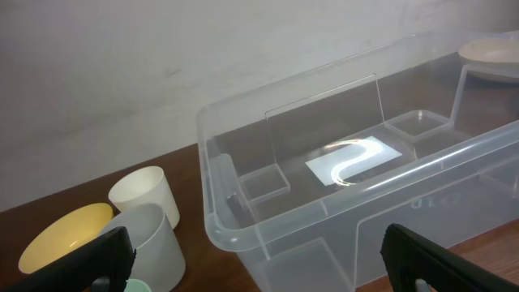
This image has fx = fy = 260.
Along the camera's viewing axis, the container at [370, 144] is forty-two centimetres out.
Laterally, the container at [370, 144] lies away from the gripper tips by eighteen centimetres right.
